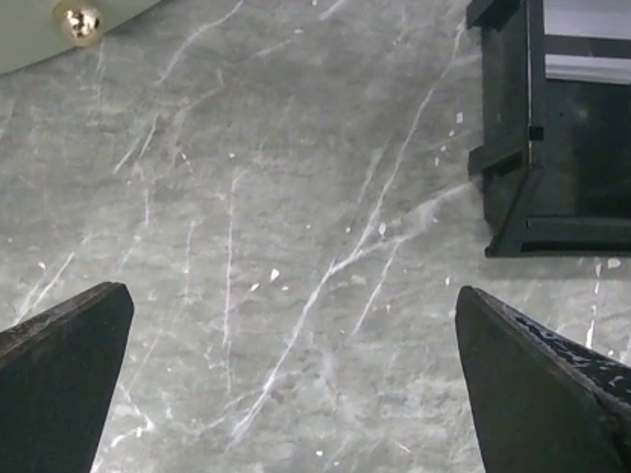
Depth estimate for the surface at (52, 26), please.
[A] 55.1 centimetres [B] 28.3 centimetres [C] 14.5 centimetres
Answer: [B]
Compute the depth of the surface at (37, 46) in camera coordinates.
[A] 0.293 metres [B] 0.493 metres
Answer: [A]
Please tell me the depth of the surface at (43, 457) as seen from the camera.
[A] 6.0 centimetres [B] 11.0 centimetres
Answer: [B]
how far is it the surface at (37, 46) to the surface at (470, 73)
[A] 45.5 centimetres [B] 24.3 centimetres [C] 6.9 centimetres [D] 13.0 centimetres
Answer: [B]
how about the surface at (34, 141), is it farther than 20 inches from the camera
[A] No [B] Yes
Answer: [A]
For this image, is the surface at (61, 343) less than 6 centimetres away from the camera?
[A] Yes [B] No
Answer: [B]
